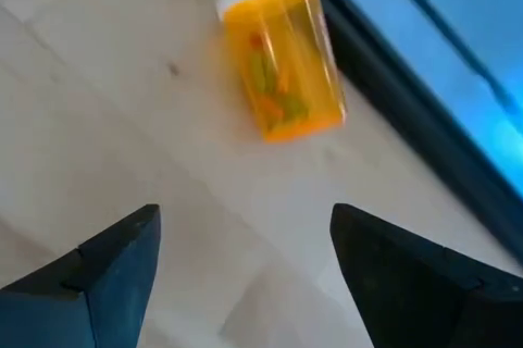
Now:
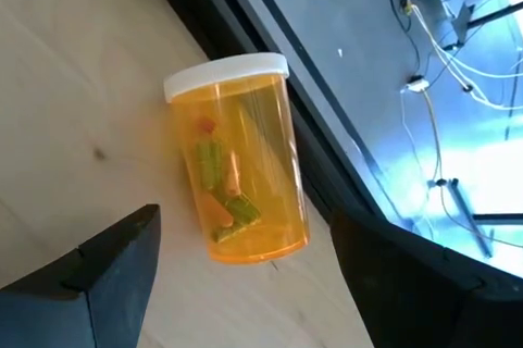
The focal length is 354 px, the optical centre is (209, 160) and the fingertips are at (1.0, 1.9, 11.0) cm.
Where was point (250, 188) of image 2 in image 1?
[295, 88]
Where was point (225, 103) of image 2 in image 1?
[264, 12]
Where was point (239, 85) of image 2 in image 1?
out of view
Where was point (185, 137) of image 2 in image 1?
[238, 49]
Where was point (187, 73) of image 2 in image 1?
out of view
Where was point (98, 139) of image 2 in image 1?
[171, 59]
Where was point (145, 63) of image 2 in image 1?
out of view
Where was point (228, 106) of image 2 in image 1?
[267, 14]
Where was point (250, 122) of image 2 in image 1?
[286, 25]
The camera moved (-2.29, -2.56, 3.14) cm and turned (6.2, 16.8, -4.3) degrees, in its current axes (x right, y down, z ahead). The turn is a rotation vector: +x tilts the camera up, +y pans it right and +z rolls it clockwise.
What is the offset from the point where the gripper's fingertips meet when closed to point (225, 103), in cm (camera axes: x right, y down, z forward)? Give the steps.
Match in image 1: (264, 12)
Lens distortion: small
Corrected for the turn = (264, 12) rotated by (-6.2, -16.8, 4.3) degrees = (168, 57)
Shift in x = 168 - 225 = -57 px
Pixels from centre = 168 - 209 = -41 px
Depth = (focal length · move right - pixels from centre · move ahead) / shift = (354 · (-2.29) - (-41) · 3.14) / (-57) = (-810.66 - (-128.74)) / (-57) = -681.92 / (-57) = 12.0 cm
Right of the camera = (x - centre x) · depth / focal length = (225 - 209) · 12.0 / 354 = 0.5 cm
Down from the camera = (y - centre y) · depth / focal length = (103 - 160) · 12.0 / 354 = -1.9 cm
From the fingertips = (right, down, depth) - fingertips = (0.5, -1.9, 12.0) - (1.0, 1.9, 11.0) = (-0.5, -3.8, 1.0) cm
Would the fingertips close on that exact spot? no
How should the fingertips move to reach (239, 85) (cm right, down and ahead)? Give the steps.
Match in image 1: out of view, so can't triangulate
Depth ≈ 11.7 cm
Right of the camera = (x - centre x) · depth / focal length = (239 - 209) · 11.7 / 354 = 1.0 cm
Down from the camera = (y - centre y) · depth / focal length = (85 - 160) · 11.7 / 354 = -2.5 cm
From the fingertips = (right, down, depth) - fingertips = (1.0, -2.5, 11.7) - (1.0, 1.9, 11.0) = (0.0, -4.4, 0.7) cm
Would the fingertips close on that exact spot? no
